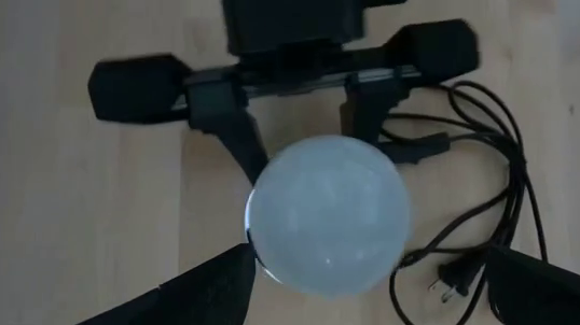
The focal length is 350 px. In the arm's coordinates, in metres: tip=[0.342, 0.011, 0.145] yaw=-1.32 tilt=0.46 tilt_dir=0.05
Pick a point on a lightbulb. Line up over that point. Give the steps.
Lightbulb: pixel (327, 216)
Spot straight below the gripper: (367, 253)
Offset right in the image: about -0.013 m
Offset up in the image: about 0.013 m
Image right, in the arm's axes = (cos(yaw), sin(yaw)) = (cos(-1.32), sin(-1.32)) = (0.248, -0.969)
Image up, in the arm's axes = (-sin(yaw), cos(yaw)) = (0.969, 0.248)
Move = offset right * image right + offset up * image up = -0.013 * (0.248, -0.969) + 0.013 * (0.969, 0.248) = (0.009, 0.016) m
Target = tip + move = (0.342, 0.011) + (0.009, 0.016) = (0.351, 0.027) m
Length of the move = sqrt(0.009^2 + 0.016^2) = 0.018 m
Lined up already (within 0.02 m)? 0.018 < 0.02, so yes
